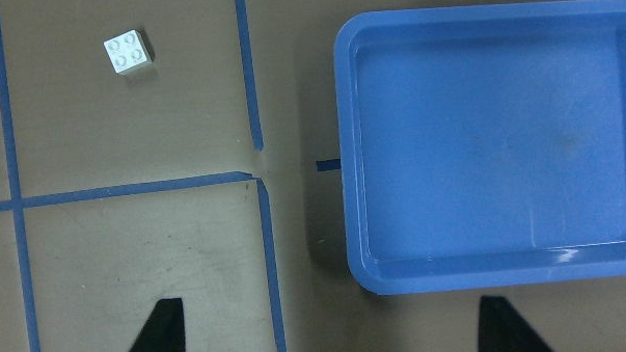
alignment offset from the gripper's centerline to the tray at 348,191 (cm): 3.6 right / 3.1 down
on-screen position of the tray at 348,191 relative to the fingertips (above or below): above
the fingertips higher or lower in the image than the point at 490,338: higher
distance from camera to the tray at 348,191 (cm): 45.0
